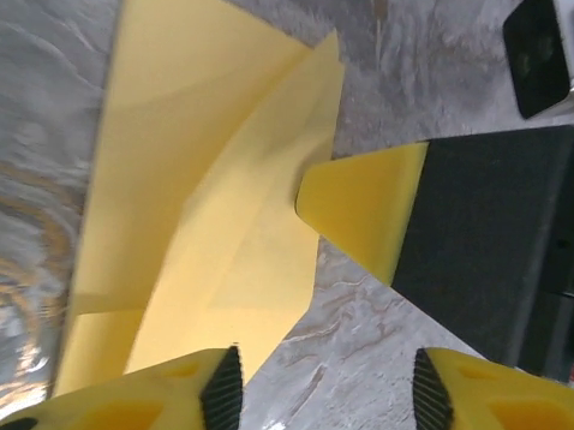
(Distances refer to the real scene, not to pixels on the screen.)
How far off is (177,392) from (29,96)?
3.27 inches

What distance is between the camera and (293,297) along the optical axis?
18.8 cm

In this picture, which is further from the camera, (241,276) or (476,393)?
(241,276)

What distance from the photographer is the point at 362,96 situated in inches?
7.87

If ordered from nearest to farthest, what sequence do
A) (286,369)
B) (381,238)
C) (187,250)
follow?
(381,238)
(187,250)
(286,369)

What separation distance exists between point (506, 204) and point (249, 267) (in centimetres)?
9.2

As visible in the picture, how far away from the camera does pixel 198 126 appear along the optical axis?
0.148 meters

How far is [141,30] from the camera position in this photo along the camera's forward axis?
13.1 centimetres

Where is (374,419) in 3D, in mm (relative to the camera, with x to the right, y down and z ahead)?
(45, 104, 241)

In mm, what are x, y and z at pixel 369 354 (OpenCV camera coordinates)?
(40, 68, 230)

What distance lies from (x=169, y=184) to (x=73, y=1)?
0.054 metres

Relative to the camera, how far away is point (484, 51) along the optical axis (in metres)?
0.271

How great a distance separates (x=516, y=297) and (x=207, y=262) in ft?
0.311

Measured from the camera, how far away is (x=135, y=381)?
78 mm

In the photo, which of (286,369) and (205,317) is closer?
(205,317)

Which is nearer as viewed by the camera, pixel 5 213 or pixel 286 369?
pixel 5 213

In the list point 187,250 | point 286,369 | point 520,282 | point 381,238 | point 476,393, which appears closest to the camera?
point 476,393

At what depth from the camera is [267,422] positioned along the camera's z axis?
0.615 ft

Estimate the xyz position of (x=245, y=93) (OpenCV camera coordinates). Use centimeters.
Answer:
(-1.4, -4.1, 15.8)

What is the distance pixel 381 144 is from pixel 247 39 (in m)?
0.085

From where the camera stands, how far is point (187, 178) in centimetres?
14.8

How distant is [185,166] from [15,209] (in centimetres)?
4.7

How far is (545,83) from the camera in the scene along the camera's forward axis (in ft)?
0.505
